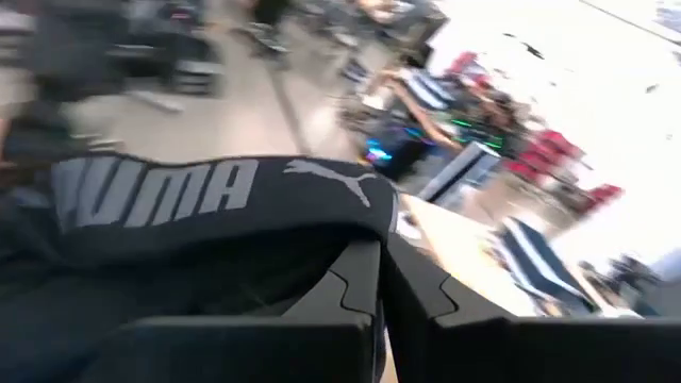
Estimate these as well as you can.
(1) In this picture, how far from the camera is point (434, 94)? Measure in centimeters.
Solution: 342.2 centimeters
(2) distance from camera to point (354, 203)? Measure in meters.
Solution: 0.107 meters
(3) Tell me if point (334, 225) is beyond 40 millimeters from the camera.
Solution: yes
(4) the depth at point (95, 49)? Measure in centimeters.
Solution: 23.5 centimeters
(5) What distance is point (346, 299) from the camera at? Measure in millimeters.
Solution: 63 millimeters
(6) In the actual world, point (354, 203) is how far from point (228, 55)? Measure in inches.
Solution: 142.9 inches
